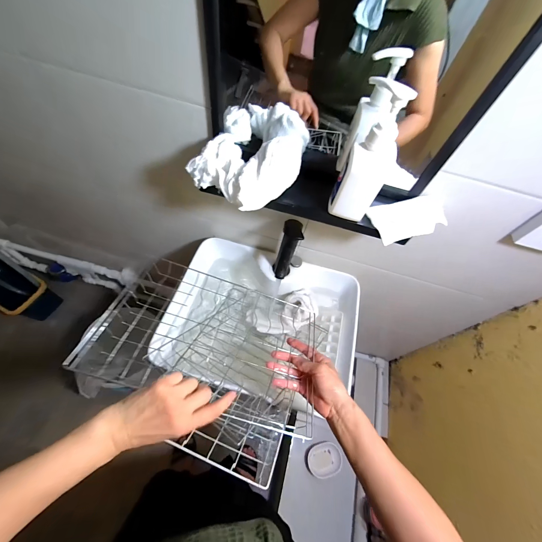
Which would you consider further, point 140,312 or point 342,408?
point 140,312

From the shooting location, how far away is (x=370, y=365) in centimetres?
119.6

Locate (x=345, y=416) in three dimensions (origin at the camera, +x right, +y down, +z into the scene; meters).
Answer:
(0.118, 0.229, 0.407)

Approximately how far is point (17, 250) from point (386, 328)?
169.7 cm

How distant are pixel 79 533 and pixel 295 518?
949mm

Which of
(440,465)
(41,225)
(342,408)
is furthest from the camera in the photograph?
(41,225)

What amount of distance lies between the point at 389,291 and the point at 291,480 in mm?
887

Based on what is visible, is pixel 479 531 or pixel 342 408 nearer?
pixel 342 408

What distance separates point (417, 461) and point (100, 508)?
4.627ft

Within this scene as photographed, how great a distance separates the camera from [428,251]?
102.3 cm

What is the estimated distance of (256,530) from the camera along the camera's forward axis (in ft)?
1.29

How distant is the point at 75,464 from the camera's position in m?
0.29

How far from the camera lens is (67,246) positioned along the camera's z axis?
1247mm

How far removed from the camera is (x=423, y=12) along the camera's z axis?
67.2 cm

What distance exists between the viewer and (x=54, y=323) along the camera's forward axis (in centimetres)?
131.2

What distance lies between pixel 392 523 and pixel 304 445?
83.1 cm

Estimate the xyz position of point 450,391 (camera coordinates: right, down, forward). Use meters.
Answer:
(0.568, 0.380, 0.815)

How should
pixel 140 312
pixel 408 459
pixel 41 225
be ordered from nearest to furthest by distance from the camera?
pixel 140 312 → pixel 408 459 → pixel 41 225

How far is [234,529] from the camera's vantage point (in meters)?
0.38

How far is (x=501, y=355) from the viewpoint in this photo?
0.67m

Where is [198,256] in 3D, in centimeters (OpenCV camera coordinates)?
(-20.2, -4.1, 71.7)

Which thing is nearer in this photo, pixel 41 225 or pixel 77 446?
pixel 77 446

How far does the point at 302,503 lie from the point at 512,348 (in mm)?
909
